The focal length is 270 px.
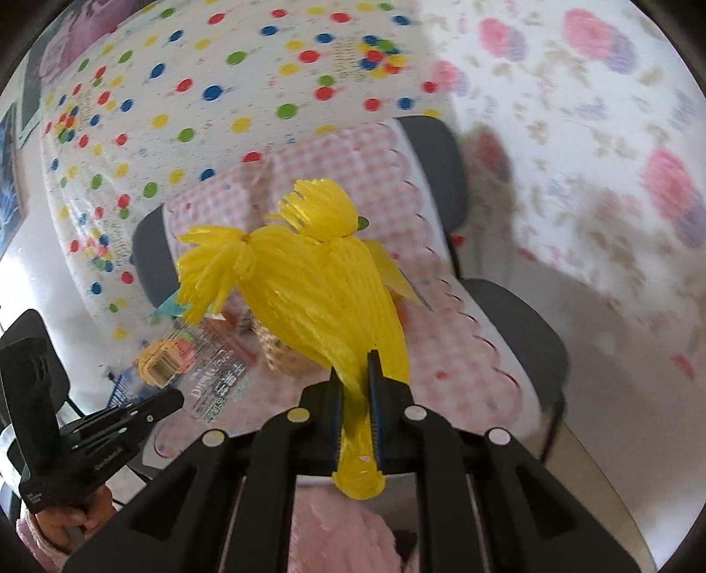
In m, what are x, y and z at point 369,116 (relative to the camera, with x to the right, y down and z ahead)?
(0.047, -0.481, 0.605)

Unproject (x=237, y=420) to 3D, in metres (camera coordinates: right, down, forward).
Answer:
(-0.164, 0.176, 0.339)

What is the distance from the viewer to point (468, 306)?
43.8 centimetres

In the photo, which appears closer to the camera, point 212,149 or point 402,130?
point 402,130

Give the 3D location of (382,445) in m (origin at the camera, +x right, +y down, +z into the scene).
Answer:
(0.008, 0.039, 0.065)

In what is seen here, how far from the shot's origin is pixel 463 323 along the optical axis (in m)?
0.404

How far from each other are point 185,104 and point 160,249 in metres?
0.395

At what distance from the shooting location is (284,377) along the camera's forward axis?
0.400 metres

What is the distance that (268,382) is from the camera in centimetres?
39.6

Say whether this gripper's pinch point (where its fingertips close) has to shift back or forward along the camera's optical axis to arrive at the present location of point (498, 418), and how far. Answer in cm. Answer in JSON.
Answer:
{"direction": "forward", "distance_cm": 12.3}

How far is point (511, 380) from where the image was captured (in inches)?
11.04

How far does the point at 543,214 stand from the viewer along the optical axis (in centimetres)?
49.5

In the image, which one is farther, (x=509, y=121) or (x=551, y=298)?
(x=551, y=298)

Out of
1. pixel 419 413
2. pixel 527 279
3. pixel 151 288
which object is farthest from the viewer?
pixel 527 279

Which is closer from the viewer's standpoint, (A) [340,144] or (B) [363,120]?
(A) [340,144]

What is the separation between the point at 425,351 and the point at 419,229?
258 mm

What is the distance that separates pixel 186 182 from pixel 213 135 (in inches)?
5.62

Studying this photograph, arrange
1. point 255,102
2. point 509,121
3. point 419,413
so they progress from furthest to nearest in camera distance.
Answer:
point 255,102, point 509,121, point 419,413

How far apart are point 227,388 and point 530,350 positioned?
0.474 meters

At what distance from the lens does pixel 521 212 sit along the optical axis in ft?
1.864

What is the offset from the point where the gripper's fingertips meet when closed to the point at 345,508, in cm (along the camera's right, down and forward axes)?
(-0.9, 21.0, 12.0)

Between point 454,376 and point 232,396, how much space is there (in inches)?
13.18

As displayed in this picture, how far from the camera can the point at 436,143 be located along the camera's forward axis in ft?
1.536

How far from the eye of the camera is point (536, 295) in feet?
2.021

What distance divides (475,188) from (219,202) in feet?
2.325

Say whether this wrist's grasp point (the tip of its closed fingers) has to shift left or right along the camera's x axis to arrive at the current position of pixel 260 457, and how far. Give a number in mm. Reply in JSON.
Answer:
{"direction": "left", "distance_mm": 23}

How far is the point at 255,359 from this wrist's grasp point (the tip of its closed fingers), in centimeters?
38.3
